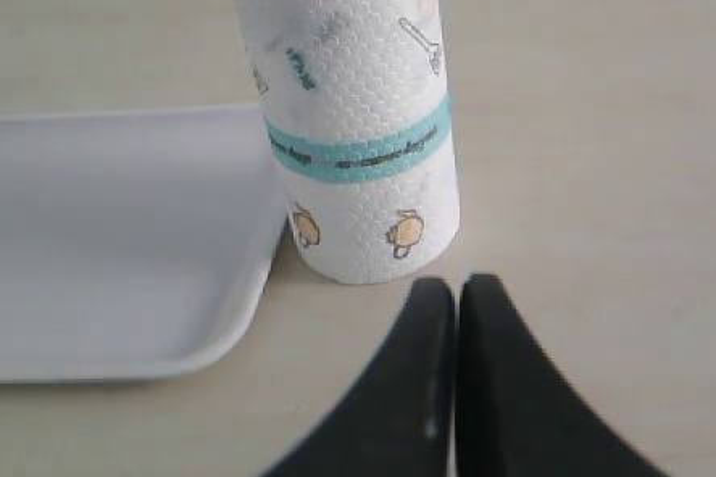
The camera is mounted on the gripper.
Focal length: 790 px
TCP lateral offset to the tray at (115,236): 17.3 centimetres left.
the tray depth: 40.6 centimetres.
